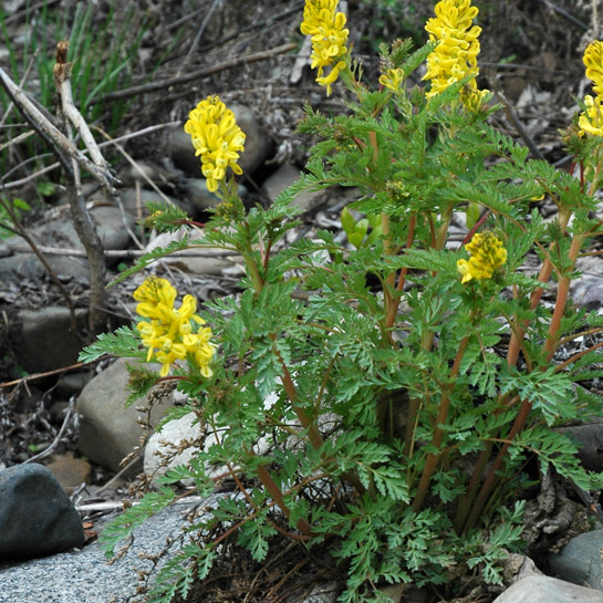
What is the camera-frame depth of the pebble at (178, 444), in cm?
327.1
